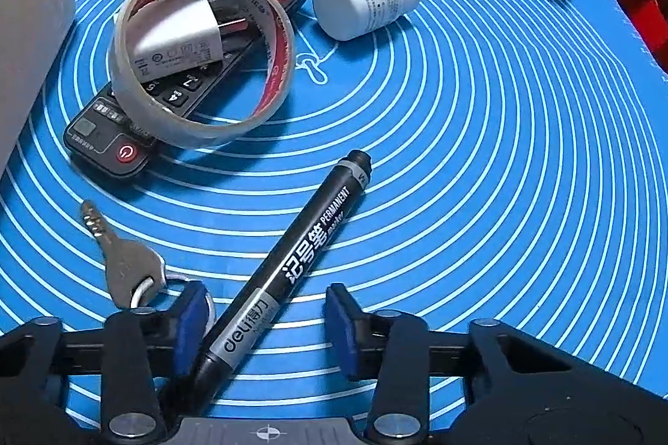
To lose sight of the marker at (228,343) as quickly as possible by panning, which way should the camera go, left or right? right
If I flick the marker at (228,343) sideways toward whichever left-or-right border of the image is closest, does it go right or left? left
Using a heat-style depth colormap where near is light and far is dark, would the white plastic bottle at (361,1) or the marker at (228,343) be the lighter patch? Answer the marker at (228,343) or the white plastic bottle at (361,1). the marker
